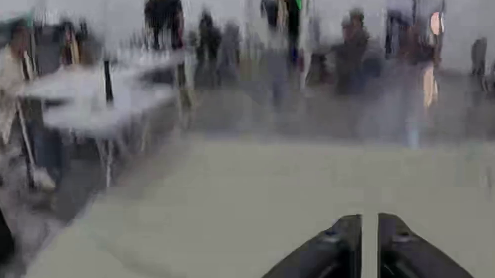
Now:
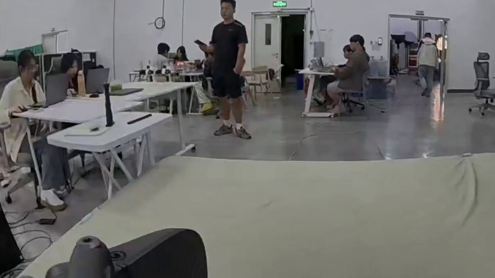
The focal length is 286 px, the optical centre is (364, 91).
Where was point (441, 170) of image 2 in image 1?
[451, 156]
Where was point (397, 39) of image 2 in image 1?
[392, 16]
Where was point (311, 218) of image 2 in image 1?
[329, 205]
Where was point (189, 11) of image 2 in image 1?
out of view
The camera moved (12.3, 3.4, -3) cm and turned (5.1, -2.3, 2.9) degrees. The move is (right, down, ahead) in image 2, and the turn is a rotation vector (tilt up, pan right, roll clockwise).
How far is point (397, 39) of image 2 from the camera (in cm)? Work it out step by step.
In image 1: (392, 16)
Lens distortion: small
Corrected for the turn = (392, 16) rotated by (-5.1, 2.3, -2.9) degrees = (400, 41)
Disparity in x = 400 − 397 = 3 px, too small to triangulate
Estimated depth ≈ 772.3 cm
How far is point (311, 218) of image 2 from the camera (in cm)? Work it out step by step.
In image 1: (329, 205)
Lens distortion: too large to triangulate
Estimated depth ≈ 93.7 cm
